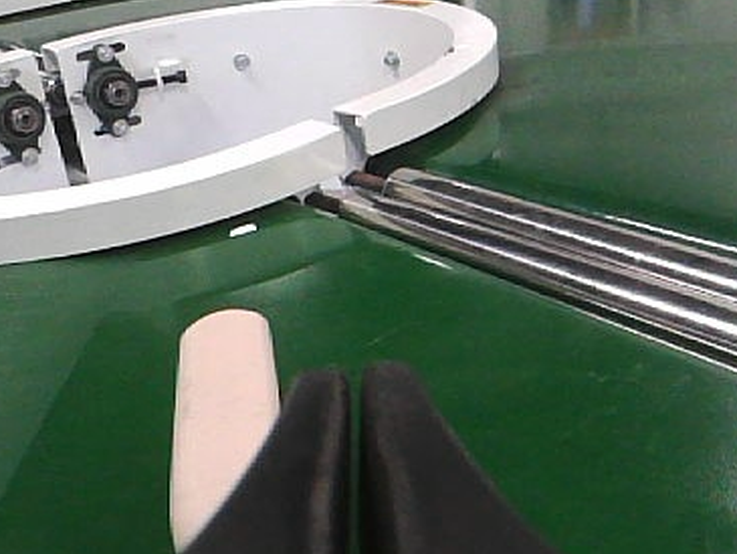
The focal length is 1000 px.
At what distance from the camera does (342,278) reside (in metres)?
0.567

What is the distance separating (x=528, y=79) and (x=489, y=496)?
820 mm

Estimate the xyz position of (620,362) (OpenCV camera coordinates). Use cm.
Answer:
(11.2, 3.8, 45.3)

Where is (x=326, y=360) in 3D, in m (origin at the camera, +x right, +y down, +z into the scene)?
(-0.021, 0.041, 0.490)

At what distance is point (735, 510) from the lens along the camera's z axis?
14.24 inches

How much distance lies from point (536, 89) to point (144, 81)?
50.1 centimetres

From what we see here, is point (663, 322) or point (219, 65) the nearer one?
point (663, 322)

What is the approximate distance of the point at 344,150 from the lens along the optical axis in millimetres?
689

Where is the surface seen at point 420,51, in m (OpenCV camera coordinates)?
(0.053, -0.228, 0.996)

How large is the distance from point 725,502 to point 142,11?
1325 millimetres

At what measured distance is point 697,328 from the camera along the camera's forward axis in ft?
1.542

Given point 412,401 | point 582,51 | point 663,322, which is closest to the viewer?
point 412,401

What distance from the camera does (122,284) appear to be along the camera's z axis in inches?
23.37

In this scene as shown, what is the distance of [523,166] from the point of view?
69.3 centimetres

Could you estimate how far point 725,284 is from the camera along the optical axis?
50.4 centimetres

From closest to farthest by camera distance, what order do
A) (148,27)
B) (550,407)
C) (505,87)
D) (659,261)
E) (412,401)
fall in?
(412,401) → (550,407) → (659,261) → (505,87) → (148,27)

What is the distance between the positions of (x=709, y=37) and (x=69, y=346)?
0.660 meters

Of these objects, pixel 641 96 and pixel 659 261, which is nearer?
pixel 659 261

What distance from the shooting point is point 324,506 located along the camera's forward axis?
0.092 m

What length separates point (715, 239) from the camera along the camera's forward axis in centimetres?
55.3

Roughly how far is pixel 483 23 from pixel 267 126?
0.337 meters

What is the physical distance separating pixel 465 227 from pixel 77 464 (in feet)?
0.889

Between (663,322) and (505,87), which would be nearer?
(663,322)
